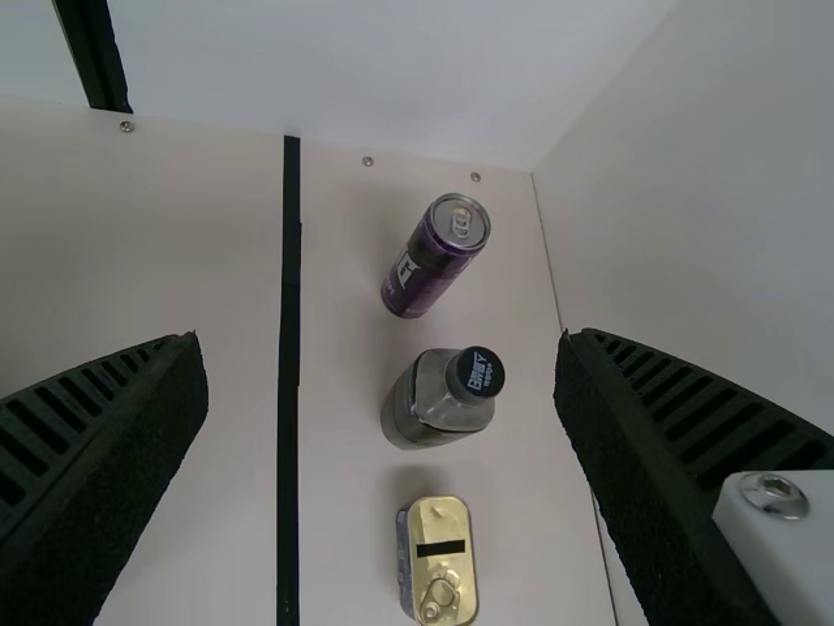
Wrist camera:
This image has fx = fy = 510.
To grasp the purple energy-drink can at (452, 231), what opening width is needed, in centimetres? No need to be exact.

approximately 5 cm

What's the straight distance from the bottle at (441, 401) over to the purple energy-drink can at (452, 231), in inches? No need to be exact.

approximately 5 in

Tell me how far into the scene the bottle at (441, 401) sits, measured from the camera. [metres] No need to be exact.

approximately 0.38 m

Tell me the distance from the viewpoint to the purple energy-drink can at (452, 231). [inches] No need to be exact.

approximately 17 in

